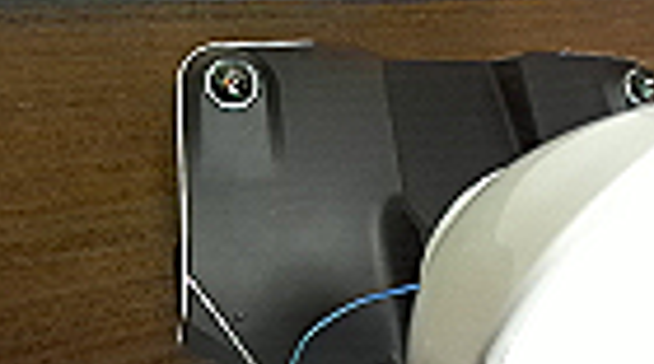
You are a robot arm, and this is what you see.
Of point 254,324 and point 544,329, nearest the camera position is point 544,329.
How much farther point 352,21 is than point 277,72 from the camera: 11.3 inches.
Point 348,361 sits 15.2 inches from the camera.
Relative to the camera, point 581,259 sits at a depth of 4.5 inches.
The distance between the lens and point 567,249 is 4.1 inches.
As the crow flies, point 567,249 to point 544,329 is 1.5 inches.
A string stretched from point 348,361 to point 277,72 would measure 12.0 inches.
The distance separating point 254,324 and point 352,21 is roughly 22.4 inches.
